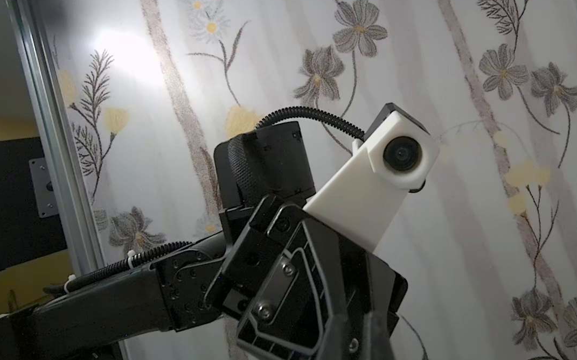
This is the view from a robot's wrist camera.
What's the camera's distance to the surface at (284, 98) in centimeters? Leave out the unit. 70.8
Which of the surface at (332, 239) and the surface at (488, 227) is at the greater distance from the camera? surface at (488, 227)
If I'm looking through this camera, how far away is the surface at (47, 24) in centimeters? Leave out the unit. 77.4
What's the distance from my viewpoint to the surface at (474, 178) in centimeters? Leave out the unit. 65.4
How much is the distance from the surface at (47, 24) to the surface at (474, 178) in centimeters? Leave out the unit. 87.8
Is the surface at (62, 5) nearer the camera than the surface at (289, 173), or is it the reverse? surface at (289, 173)
